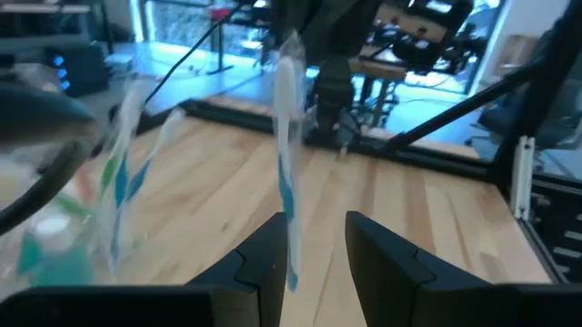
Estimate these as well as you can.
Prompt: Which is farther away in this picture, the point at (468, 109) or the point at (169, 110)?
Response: point at (169, 110)

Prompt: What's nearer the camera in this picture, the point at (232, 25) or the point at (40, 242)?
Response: point at (40, 242)

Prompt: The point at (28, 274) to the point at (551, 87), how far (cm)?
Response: 71.9

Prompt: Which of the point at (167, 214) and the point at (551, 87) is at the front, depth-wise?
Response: point at (167, 214)

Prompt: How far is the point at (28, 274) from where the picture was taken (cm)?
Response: 23.6

